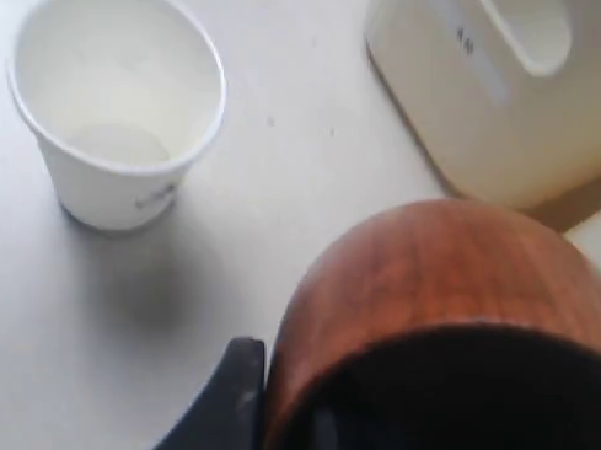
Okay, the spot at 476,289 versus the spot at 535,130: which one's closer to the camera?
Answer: That's the spot at 476,289.
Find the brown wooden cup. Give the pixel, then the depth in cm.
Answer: 447,319, 8.0 centimetres
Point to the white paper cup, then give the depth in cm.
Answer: 122,103, 27.8 centimetres
